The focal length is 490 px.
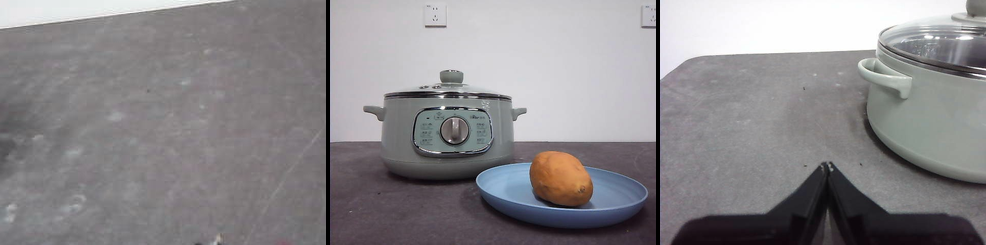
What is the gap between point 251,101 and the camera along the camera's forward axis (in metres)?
0.450

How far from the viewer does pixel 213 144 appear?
39.7cm

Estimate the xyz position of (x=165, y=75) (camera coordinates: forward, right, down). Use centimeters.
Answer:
(53.8, 0.3, -5.1)

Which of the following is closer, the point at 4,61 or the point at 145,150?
the point at 145,150

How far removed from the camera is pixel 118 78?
0.556 metres

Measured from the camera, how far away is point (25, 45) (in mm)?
720

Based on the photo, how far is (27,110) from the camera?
0.528m

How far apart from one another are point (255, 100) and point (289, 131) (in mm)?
67

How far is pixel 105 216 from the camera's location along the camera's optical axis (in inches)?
13.64

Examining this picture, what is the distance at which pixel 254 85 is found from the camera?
478mm

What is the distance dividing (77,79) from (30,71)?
3.18 inches

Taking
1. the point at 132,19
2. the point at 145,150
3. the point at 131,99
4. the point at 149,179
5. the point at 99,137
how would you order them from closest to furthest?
the point at 149,179 → the point at 145,150 → the point at 99,137 → the point at 131,99 → the point at 132,19

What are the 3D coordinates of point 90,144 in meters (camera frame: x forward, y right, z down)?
(0.438, -0.064, 0.020)

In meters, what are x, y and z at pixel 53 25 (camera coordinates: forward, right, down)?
(0.779, -0.165, -0.146)

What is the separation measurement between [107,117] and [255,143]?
0.519 feet

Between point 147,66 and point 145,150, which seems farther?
point 147,66

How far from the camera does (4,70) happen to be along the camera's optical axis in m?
0.645

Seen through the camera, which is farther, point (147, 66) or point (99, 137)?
point (147, 66)

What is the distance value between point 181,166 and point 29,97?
24.2cm

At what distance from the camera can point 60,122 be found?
488 mm

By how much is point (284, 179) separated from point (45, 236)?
17.1 cm

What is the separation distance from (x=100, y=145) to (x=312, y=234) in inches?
8.31

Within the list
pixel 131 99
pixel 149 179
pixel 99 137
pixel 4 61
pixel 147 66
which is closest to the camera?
pixel 149 179
